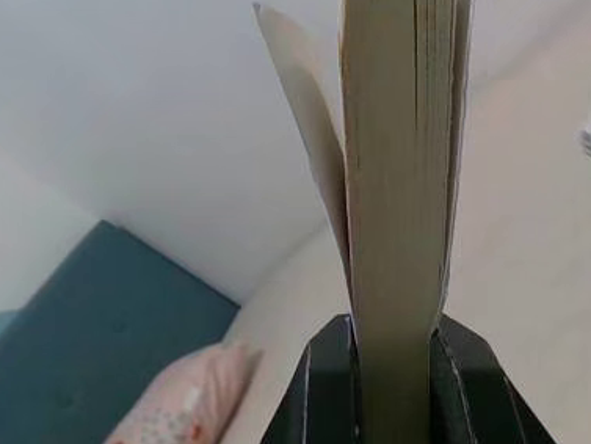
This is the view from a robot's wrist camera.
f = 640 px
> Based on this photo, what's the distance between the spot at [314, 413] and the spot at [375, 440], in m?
0.019 metres
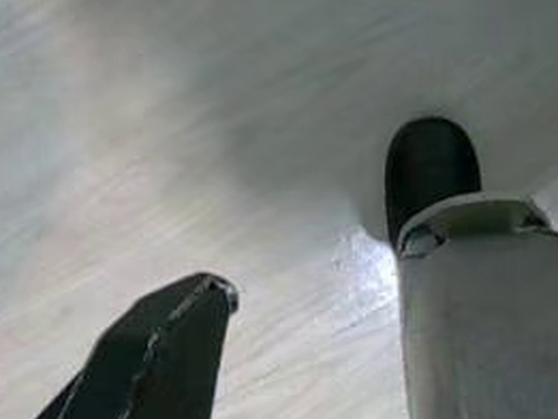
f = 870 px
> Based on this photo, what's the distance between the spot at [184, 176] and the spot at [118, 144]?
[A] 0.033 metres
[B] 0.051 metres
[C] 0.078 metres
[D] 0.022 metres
[B]
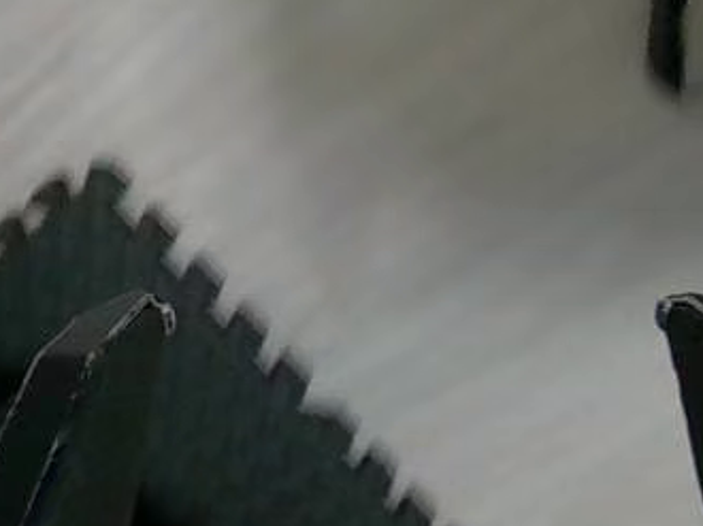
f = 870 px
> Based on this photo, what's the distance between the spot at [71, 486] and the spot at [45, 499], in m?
0.005 metres
